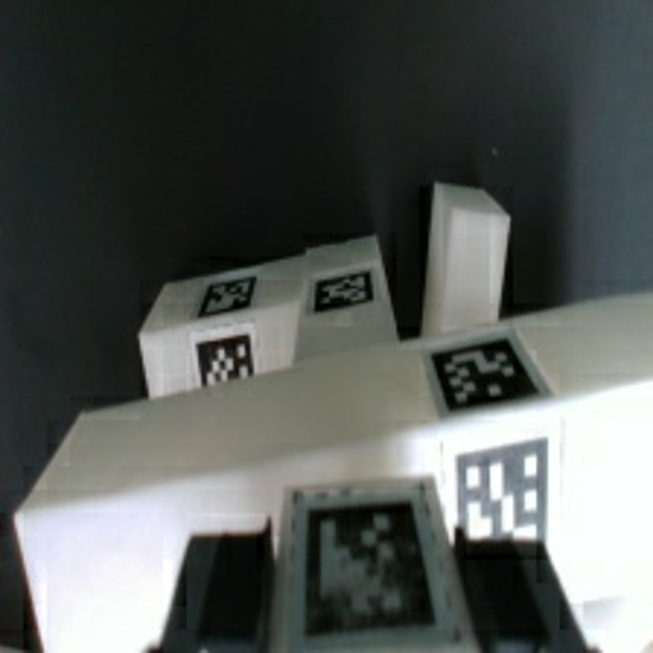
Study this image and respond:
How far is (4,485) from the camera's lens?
0.710 feet

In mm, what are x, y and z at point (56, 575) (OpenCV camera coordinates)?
(-64, 33, 108)

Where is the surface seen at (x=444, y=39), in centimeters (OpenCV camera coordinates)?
(4.4, -6.1, 17.8)

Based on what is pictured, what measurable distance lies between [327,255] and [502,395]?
0.09m

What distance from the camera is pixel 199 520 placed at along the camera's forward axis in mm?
104

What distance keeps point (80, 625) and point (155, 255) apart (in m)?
0.10

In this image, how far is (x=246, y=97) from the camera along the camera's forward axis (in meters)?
0.18

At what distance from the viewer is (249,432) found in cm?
10.9

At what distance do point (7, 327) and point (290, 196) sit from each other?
0.13 meters

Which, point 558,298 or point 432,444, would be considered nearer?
point 432,444

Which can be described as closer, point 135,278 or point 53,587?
point 53,587

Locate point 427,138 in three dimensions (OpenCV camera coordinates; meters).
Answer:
(0.039, -0.041, 0.185)

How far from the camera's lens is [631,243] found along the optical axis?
0.19 metres

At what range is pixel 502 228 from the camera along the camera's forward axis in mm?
160

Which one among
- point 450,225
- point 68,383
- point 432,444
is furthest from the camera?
point 68,383

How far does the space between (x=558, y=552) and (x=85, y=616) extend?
0.11 meters

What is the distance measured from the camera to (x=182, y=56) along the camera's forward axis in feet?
0.59

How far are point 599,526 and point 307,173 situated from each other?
125 mm

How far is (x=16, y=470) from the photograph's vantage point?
215 millimetres

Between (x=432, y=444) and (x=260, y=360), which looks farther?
(x=260, y=360)

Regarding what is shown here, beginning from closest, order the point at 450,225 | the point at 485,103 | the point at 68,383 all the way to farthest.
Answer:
the point at 450,225, the point at 485,103, the point at 68,383

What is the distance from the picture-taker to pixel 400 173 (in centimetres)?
18.8
